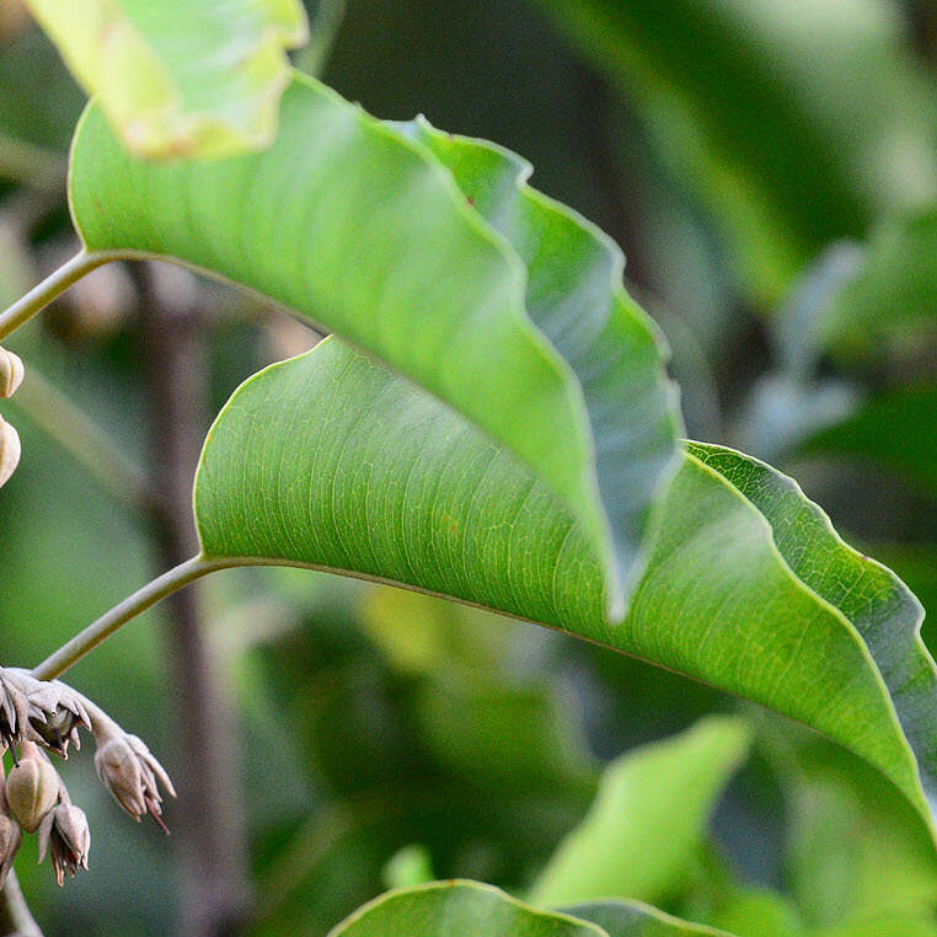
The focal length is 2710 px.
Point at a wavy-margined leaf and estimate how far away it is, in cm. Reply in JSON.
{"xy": [528, 558], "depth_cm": 27.1}
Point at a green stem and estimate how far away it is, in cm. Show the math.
Location: (130, 611)
Edges: (35, 674), (241, 560)
Span in the image = √((241 - 35)² + (674 - 560)²) = 235 px
True span ≈ 2.6 cm
Distance = focal length × true span / span in the image = 2710 × 2.6 / 235 = 30.0 cm
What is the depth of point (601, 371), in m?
0.237
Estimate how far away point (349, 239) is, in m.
0.242
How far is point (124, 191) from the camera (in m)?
0.264
